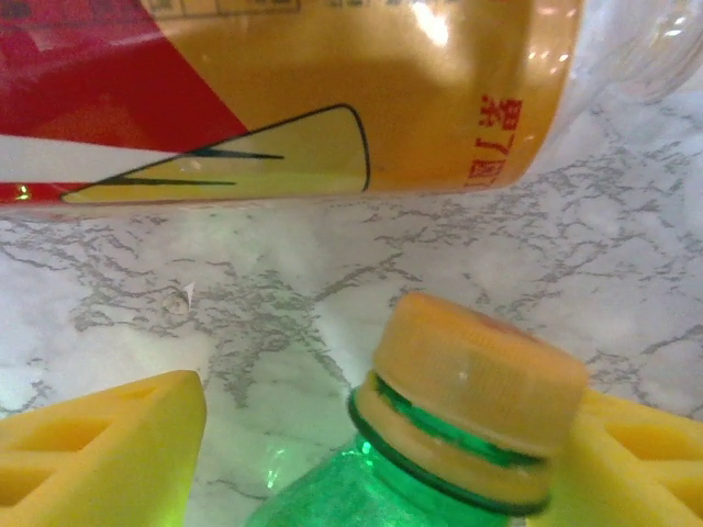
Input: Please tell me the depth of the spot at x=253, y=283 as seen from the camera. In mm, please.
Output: 98mm
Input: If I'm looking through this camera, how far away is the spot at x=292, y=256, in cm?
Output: 9.7cm
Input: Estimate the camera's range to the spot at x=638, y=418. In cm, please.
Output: 7.3cm
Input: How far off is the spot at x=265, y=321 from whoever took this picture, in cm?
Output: 9.8cm
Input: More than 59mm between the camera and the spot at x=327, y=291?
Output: Yep
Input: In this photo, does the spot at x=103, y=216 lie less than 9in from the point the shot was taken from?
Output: Yep
